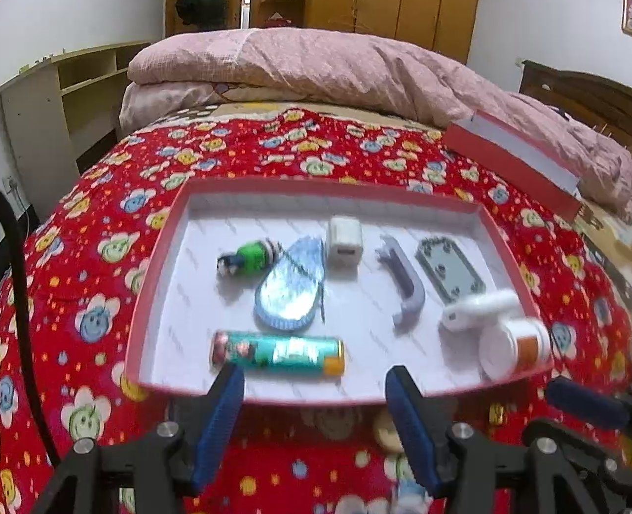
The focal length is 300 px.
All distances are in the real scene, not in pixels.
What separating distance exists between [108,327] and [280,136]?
0.37m

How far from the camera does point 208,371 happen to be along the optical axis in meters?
0.16

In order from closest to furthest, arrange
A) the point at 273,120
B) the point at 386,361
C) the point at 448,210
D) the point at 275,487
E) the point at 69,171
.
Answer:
the point at 275,487, the point at 386,361, the point at 448,210, the point at 273,120, the point at 69,171

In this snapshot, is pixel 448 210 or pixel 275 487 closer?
pixel 275 487

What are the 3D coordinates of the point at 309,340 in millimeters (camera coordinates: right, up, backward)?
(-4, -50, -176)

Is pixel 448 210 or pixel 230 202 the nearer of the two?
pixel 230 202

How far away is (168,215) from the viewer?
203mm

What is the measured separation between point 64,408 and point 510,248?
0.42 metres

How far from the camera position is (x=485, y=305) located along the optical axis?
17.4cm

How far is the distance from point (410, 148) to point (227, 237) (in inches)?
13.89

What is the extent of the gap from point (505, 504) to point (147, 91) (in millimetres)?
987

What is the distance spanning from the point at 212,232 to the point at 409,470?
226mm

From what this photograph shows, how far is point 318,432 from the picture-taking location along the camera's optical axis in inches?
5.92

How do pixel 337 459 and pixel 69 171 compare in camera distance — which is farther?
pixel 69 171

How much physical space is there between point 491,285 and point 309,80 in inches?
25.10

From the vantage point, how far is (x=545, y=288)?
0.811ft

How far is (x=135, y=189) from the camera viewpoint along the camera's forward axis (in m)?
0.29

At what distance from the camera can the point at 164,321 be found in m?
0.18

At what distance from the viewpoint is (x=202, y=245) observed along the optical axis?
9.02 inches

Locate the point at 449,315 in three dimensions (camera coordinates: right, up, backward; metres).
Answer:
(0.092, -0.038, -0.190)

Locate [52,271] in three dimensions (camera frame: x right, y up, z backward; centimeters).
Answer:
(-23.1, -0.4, -19.0)

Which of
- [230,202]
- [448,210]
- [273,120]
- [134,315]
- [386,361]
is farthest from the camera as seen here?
[273,120]

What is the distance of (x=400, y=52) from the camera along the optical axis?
28.69 inches
